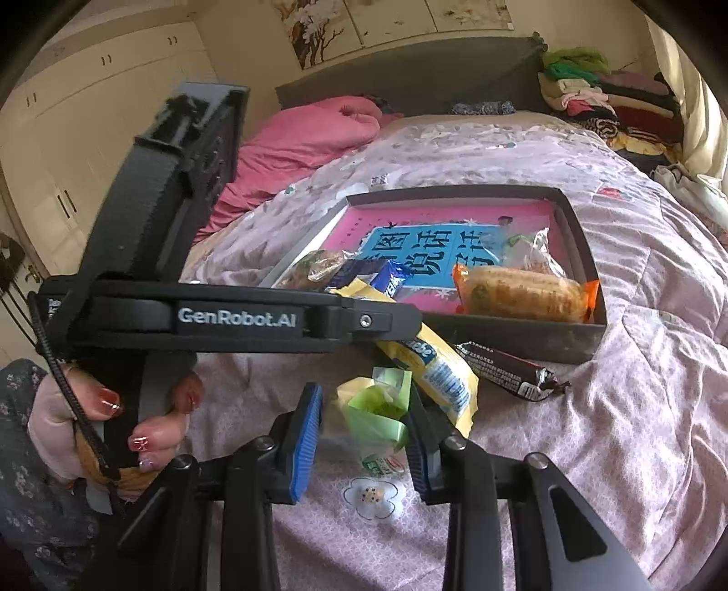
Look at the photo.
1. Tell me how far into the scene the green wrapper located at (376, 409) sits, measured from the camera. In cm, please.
approx. 11.4 centimeters
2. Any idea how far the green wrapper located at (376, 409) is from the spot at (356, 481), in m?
approx. 0.066 meters
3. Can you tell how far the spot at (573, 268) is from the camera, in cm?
approx. 18.7 centimeters
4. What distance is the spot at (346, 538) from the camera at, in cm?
approx. 12.1 centimeters
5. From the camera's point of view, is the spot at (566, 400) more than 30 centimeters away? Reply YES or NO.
NO
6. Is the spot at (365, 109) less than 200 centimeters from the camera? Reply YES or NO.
YES
